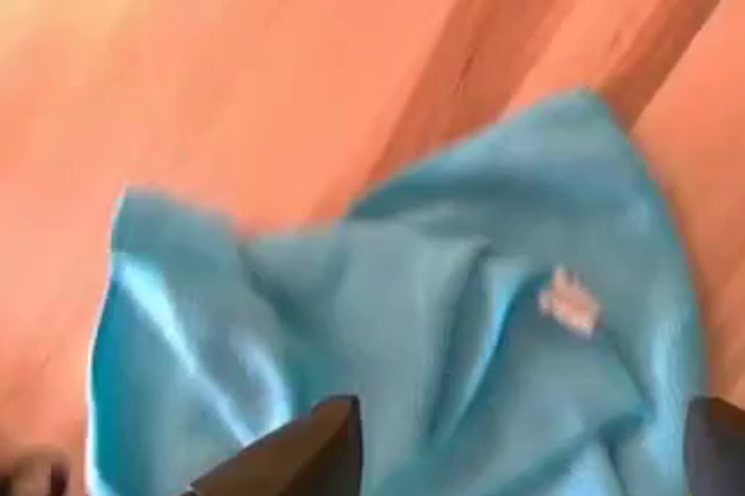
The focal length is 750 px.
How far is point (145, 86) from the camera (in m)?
0.331
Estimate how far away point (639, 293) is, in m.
0.260
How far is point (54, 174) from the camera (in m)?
0.343
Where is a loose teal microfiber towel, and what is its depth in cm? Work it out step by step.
Location: (411, 383)
Endpoints: (97, 335), (702, 351)
Span in the image = sqrt((702 - 97)**2 + (351 - 335)**2) = 605 px
True span ~ 23.5 cm
Distance from the camera = focal length * true span / span in the image = 750 * 23.5 / 605 = 29.1 cm
